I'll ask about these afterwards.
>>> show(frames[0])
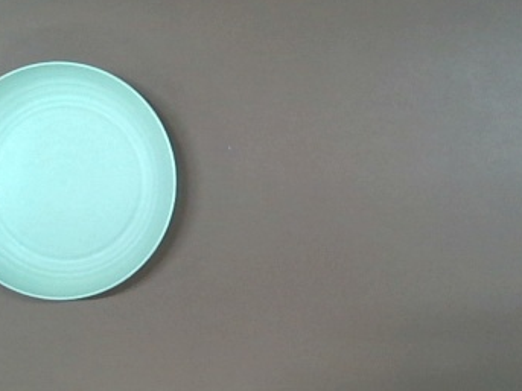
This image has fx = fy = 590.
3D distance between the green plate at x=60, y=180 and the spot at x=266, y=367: 27 centimetres
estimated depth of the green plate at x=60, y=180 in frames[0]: 56 centimetres
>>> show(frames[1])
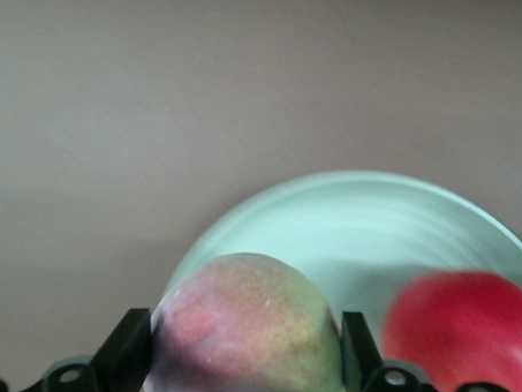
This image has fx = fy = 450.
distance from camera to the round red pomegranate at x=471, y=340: 19 centimetres
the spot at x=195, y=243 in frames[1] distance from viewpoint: 28 centimetres
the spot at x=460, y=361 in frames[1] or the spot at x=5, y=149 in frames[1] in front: The spot at x=460, y=361 in frames[1]
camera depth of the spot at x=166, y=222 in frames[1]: 28 centimetres
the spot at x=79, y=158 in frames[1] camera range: 28 centimetres
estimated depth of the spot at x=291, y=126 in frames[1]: 27 centimetres
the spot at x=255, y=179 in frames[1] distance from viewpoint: 27 centimetres
